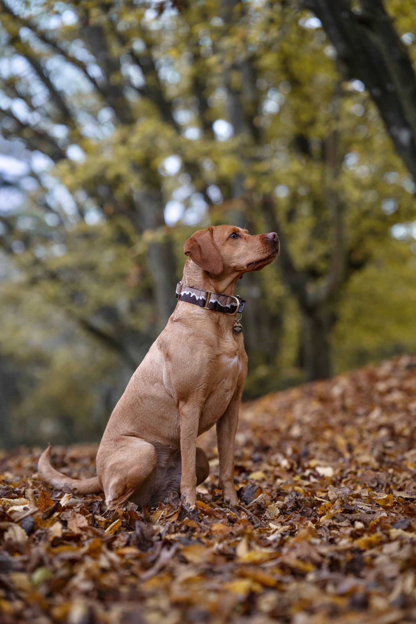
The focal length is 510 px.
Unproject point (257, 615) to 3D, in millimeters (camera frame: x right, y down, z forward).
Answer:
(208, 1272, 2131)

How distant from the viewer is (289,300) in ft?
56.3

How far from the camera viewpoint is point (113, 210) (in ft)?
42.4

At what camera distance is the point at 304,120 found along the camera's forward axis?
13.8m

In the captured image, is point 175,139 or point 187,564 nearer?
point 187,564

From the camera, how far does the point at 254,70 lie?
463 inches

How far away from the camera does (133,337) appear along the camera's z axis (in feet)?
50.4

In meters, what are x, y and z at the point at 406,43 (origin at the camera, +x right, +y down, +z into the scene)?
(3.54, -4.78, 9.05)

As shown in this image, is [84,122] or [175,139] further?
[84,122]

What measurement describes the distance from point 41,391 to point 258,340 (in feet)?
42.7

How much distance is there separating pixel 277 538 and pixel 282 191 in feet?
45.6

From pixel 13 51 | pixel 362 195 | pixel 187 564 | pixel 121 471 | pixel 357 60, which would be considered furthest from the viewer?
pixel 362 195

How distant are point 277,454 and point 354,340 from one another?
14509 mm

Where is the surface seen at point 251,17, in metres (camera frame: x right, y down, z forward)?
(0.62, -4.26, 7.35)

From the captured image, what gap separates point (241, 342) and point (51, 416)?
21575mm

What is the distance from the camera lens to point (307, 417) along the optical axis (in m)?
8.04

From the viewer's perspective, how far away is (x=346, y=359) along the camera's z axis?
975 inches

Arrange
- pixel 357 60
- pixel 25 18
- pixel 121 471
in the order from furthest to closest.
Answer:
pixel 25 18
pixel 357 60
pixel 121 471

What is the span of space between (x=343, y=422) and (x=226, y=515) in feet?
13.6

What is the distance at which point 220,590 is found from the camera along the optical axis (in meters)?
2.30

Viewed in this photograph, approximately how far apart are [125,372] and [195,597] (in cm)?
1544

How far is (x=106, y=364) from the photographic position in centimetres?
2136

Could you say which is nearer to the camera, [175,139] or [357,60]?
[357,60]
